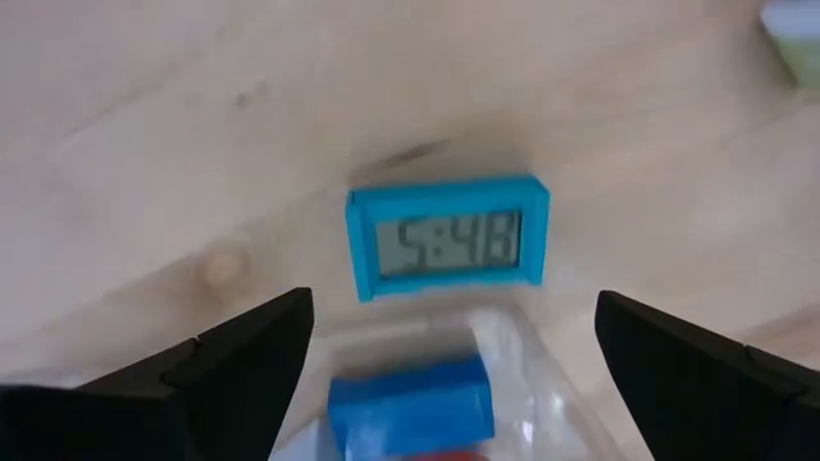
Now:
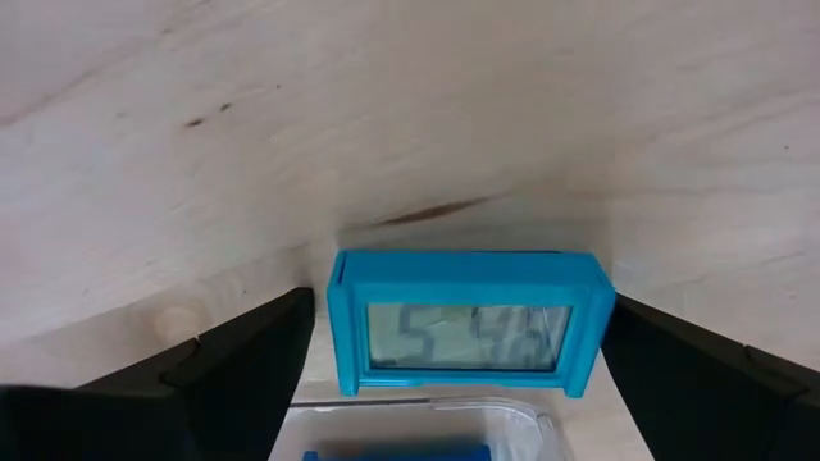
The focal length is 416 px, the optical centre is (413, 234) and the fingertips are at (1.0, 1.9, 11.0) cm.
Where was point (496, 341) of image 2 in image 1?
[471, 245]
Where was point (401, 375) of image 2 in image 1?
[405, 283]
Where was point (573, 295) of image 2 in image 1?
[521, 195]
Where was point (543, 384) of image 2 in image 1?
[512, 276]
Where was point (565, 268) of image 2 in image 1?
[511, 178]
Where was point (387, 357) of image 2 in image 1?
[392, 269]
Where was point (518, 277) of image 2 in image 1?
[479, 192]
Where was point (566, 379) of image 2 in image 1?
[528, 270]
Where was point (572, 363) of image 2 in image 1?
[529, 256]
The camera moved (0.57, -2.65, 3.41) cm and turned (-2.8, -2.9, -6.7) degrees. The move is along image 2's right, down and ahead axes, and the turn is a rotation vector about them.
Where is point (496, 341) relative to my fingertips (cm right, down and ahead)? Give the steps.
Same point in image 1: (471, 245)
Lens distortion: small
Without the rotation = (471, 245) rotated by (2.8, 2.9, 6.7) degrees = (492, 233)
Shift in y = 233 - 341 = -108 px
Pixels from centre = 233 - 234 = -1 px
Depth = (focal length · move down - pixels from centre · move ahead) / shift = (416 · (-2.65) - (-1) · 3.41) / (-108) = (-1102.4 - (-3.41)) / (-108) = -1098.99 / (-108) = 10.2 cm
Right of the camera = (x - centre x) · depth / focal length = (496 - 413) · 10.2 / 416 = 2.0 cm
Down from the camera = (y - centre y) · depth / focal length = (341 - 234) · 10.2 / 416 = 2.6 cm
Offset = (right, down, depth) - fingertips = (2.0, 2.6, 10.2) - (1.0, 1.9, 11.0) = (1.0, 0.7, -0.8) cm
Would closing now pinch that exact spot? yes
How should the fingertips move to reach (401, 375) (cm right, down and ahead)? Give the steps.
Same point in image 1: (405, 283)
Lens distortion: small
Without the rotation = (405, 283) rotated by (2.8, 2.9, 6.7) degrees = (422, 262)
Shift in y = 262 - 375 = -113 px
Pixels from centre = 262 - 234 = 28 px
Depth = (focal length · move down - pixels from centre · move ahead) / shift = (416 · (-2.65) - 28 · 3.41) / (-113) = (-1102.4 - 95.48) / (-113) = -1197.88 / (-113) = 10.6 cm
Right of the camera = (x - centre x) · depth / focal length = (401 - 413) · 10.6 / 416 = -0.3 cm
Down from the camera = (y - centre y) · depth / focal length = (375 - 234) · 10.6 / 416 = 3.6 cm
Offset = (right, down, depth) - fingertips = (-0.3, 3.6, 10.6) - (1.0, 1.9, 11.0) = (-1.3, 1.7, -0.4) cm
Would closing now pinch that exact spot? maybe
